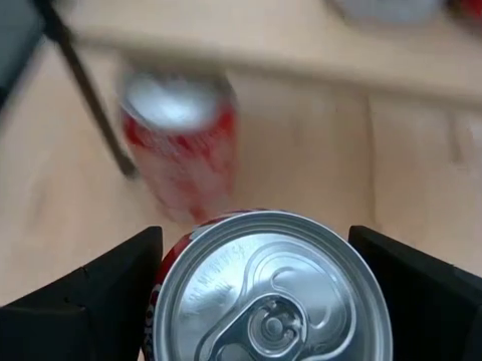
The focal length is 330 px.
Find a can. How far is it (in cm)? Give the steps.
Location: (266, 294)
Endpoints: (156, 285), (378, 285)
Size in the image = 378 - 156 = 222 px
True size ~ 5.1 cm
Distance from the camera = focal length * true size / size in the image = 330 * 5.1 / 222 = 7.6 cm
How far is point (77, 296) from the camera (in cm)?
6.2
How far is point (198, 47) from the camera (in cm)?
13.9
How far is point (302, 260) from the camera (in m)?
0.08
